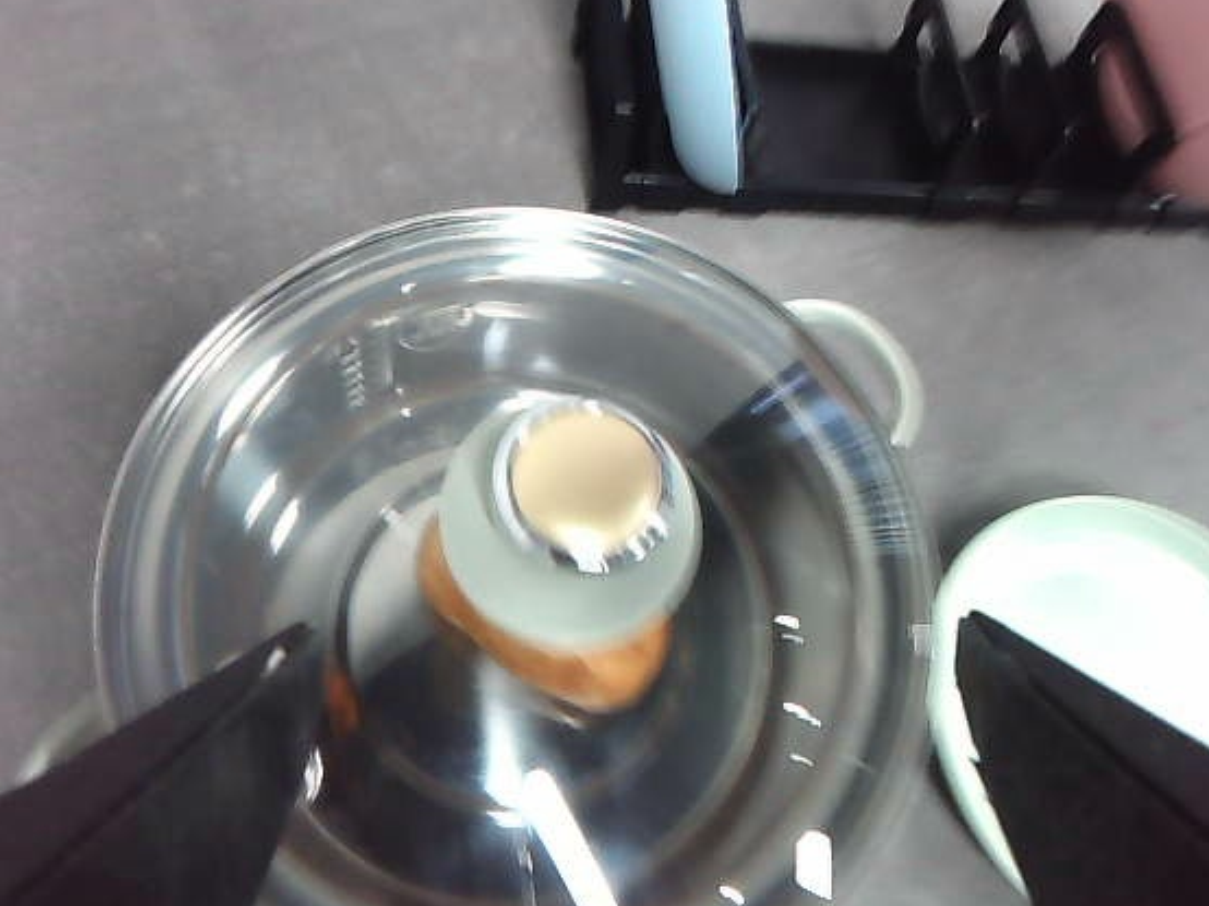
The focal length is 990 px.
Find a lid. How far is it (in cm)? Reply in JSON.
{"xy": [468, 756], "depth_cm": 37.1}
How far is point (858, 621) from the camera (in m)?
0.33
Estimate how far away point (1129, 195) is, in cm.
59.0
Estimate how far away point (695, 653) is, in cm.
40.4
